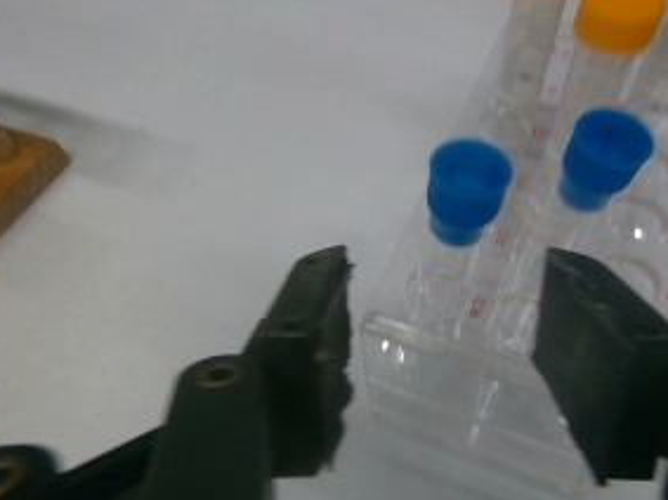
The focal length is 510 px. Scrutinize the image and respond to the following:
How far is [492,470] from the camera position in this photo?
17.2 cm

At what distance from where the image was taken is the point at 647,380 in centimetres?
6.5

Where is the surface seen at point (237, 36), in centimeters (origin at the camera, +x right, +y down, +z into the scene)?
(-6.0, -13.5, 33.7)

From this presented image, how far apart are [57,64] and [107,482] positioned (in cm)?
33.4

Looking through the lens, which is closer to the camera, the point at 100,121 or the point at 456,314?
the point at 456,314

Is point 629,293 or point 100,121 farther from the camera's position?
point 100,121

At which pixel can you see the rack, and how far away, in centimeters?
[461, 392], 14.6 centimeters

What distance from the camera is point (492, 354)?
0.413ft

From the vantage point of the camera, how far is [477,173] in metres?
0.118

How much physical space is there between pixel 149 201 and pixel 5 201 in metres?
0.062

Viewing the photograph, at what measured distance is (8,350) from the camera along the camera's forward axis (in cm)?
22.2

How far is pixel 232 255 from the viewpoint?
0.238m

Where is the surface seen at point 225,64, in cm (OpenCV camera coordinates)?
(-6.4, -11.2, 32.1)

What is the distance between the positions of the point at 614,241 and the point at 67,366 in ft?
0.675

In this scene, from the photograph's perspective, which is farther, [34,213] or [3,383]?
[34,213]

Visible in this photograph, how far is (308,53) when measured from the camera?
32.2 cm

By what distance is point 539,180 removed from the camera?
157 mm
